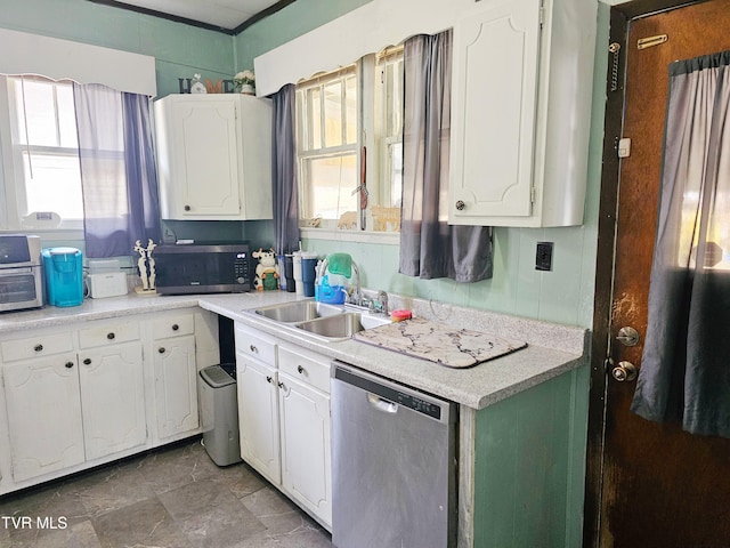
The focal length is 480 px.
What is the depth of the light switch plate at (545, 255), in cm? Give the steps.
Edges: (545, 242), (543, 271)
Actual size ≈ 11.6 cm
Size in the image = √((545 - 543)² + (271 - 242)²) = 29 px
Distance = focal length · actual size / size in the image = 480 · 11.6 / 29 = 192.0 cm
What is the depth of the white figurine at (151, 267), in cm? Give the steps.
Edges: (152, 239), (150, 289)
Actual size ≈ 32.7 cm
Size in the image = √((152 - 150)² + (289 - 239)²) = 50 px
Distance = focal length · actual size / size in the image = 480 · 32.7 / 50 = 313.9 cm
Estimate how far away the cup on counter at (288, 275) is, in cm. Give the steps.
Edges: (286, 254), (288, 292)
Actual size ≈ 25.1 cm
Size in the image = √((288 - 286)² + (292 - 254)²) = 38 px
Distance = focal length · actual size / size in the image = 480 · 25.1 / 38 = 317.1 cm
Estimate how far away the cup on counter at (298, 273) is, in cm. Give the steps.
Edges: (297, 251), (299, 296)
Actual size ≈ 28.1 cm
Size in the image = √((299 - 297)² + (296 - 251)²) = 45 px
Distance = focal length · actual size / size in the image = 480 · 28.1 / 45 = 299.7 cm
